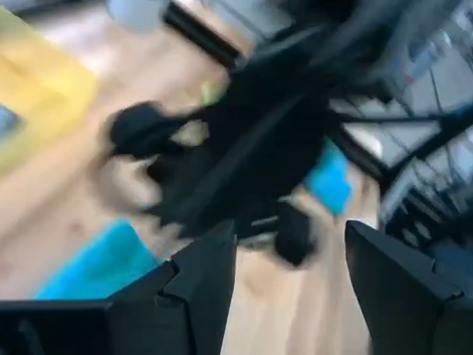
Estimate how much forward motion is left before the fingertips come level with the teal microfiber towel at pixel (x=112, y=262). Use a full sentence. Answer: To be level with the teal microfiber towel at pixel (x=112, y=262), the gripper must still advance 20.8 centimetres.
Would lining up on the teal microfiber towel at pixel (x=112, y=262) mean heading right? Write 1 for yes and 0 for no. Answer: 0
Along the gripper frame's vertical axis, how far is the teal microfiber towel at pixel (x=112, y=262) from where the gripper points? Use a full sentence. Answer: For the arm to point straight at the teal microfiber towel at pixel (x=112, y=262), its up/down shift in gripper coordinates is 15.7 centimetres down.
